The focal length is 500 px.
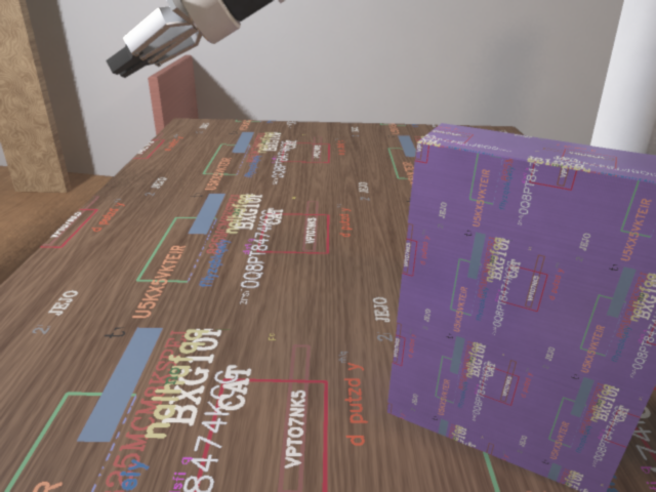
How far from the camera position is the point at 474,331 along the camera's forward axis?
0.397 m

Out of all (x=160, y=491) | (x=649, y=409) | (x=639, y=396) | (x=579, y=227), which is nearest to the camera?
(x=579, y=227)

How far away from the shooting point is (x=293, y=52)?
237.8 centimetres

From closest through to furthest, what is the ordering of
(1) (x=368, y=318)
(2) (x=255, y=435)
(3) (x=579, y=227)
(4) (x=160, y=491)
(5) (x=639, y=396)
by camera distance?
(3) (x=579, y=227) → (5) (x=639, y=396) → (4) (x=160, y=491) → (2) (x=255, y=435) → (1) (x=368, y=318)

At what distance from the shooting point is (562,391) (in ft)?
1.253

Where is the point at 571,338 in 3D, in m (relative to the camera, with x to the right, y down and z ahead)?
(0.175, 0.067, 0.360)

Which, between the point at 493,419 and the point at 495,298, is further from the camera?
the point at 493,419

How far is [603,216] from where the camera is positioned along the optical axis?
315 millimetres

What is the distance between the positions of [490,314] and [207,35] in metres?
0.379

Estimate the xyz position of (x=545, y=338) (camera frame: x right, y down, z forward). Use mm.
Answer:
(161, 69, 370)

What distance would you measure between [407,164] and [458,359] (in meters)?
0.739

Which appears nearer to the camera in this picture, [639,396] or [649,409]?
[639,396]

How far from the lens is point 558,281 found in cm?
34.7

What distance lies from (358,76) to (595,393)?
2.204 metres

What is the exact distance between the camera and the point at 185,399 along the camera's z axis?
1.616ft

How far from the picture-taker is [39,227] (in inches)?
91.48

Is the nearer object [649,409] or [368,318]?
[649,409]

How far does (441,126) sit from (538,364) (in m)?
0.197

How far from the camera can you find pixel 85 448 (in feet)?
1.445

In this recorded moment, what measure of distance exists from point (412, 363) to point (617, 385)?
15.6 cm

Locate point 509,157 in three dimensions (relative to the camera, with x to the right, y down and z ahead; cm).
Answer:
(11.9, -5.8, 32.7)

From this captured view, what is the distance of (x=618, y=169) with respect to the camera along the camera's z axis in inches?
12.24

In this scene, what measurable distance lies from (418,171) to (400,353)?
0.169m
